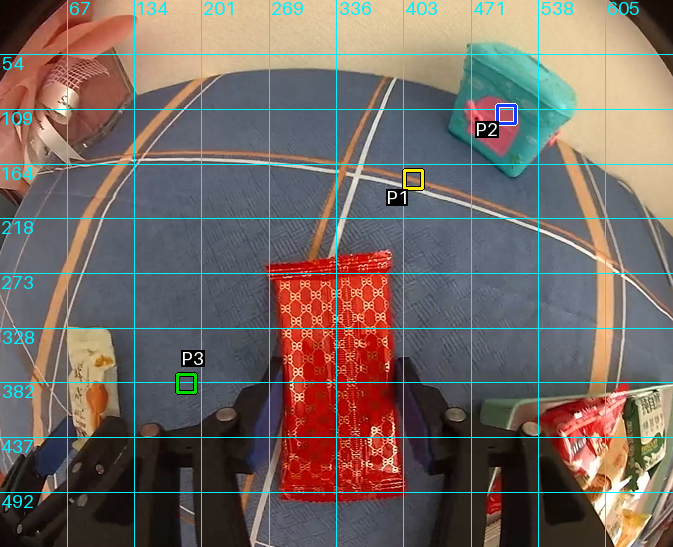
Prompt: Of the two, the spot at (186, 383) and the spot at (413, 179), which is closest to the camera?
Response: spot at (186, 383)

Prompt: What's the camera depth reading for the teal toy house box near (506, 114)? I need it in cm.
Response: 12.7

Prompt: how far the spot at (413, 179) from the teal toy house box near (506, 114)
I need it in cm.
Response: 8.5

